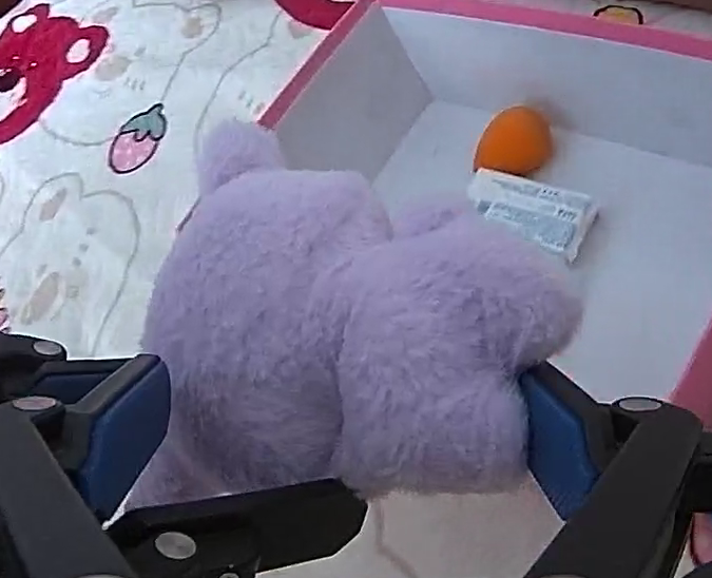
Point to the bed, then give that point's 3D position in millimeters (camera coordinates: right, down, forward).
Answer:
(43, 138), at (-304, -141, 719)

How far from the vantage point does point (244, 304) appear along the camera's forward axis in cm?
13.9

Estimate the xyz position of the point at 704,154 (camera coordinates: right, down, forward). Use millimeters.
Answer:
(192, -70, 402)

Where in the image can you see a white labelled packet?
[534,217]

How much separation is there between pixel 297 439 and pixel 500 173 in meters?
0.337

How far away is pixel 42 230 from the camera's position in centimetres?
64.3

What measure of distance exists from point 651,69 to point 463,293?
0.978 ft

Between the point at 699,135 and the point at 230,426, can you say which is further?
the point at 699,135

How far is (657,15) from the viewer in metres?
0.479

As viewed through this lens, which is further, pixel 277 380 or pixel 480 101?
pixel 480 101

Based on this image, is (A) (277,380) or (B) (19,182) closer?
(A) (277,380)

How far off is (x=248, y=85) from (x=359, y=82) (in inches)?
7.35

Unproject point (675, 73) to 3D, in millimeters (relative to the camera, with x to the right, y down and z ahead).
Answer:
(160, -104, 362)

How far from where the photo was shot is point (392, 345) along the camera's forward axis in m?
0.126

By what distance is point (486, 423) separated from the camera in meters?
0.120

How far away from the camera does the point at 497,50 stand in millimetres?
438

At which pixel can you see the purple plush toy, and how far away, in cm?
(339, 339), 13.2 cm

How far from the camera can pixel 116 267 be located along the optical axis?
1.911ft

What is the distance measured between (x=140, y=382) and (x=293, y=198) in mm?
48

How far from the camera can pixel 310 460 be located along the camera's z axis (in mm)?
135
